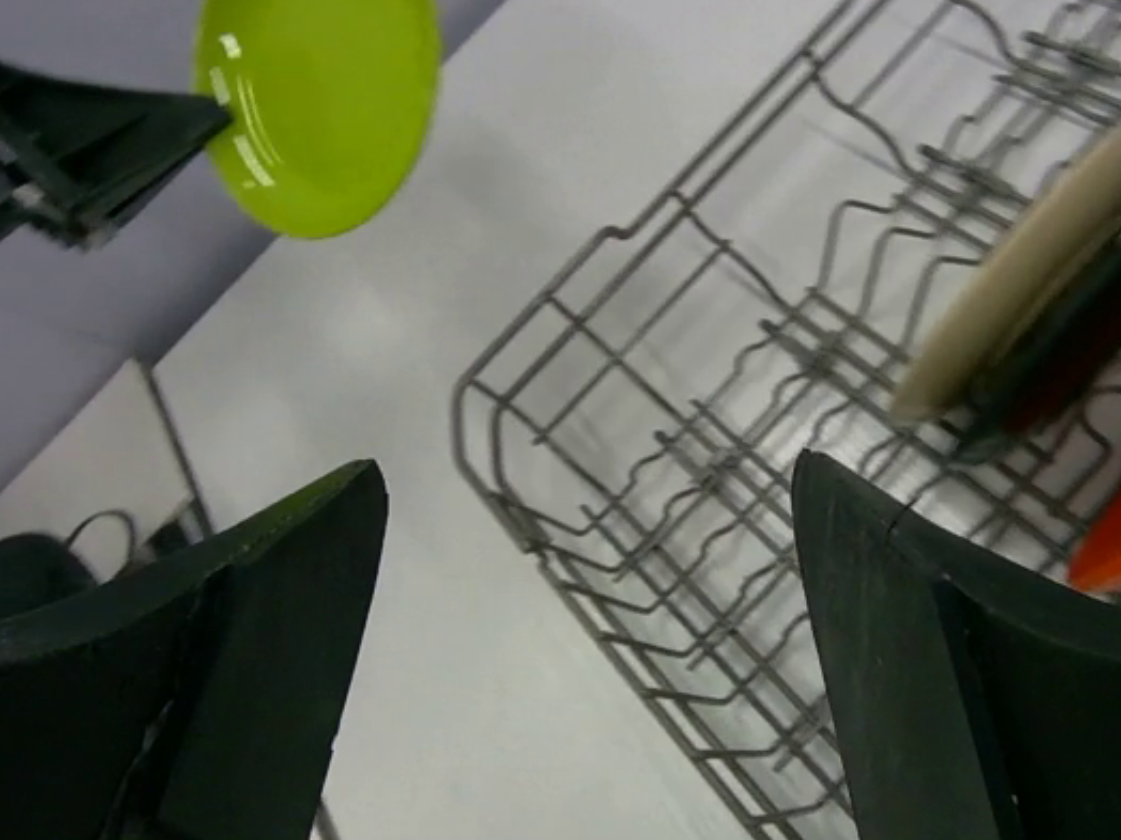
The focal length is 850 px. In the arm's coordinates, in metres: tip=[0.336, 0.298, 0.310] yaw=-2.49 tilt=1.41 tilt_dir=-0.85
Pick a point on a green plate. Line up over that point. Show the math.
Green plate: pixel (317, 37)
Spot straight below the gripper: (876, 693)
Error right in the image ≈ -0.167 m
Error up in the image ≈ 0.263 m
Image right, in the arm's axes = (cos(yaw), sin(yaw)) = (cos(-2.49), sin(-2.49)) = (-0.795, -0.606)
Image up, in the arm's axes = (-sin(yaw), cos(yaw)) = (0.606, -0.795)
Move = error right × image right + error up × image up = -0.167 × (-0.795, -0.606) + 0.263 × (0.606, -0.795) = (0.292, -0.108) m
New position = tip + move = (0.336, 0.298) + (0.292, -0.108) = (0.628, 0.190) m
Length of the move = √(0.292² + (-0.108)²) = 0.311 m
Lined up already (within 0.02 m)? 0.311 ≥ 0.02, so no
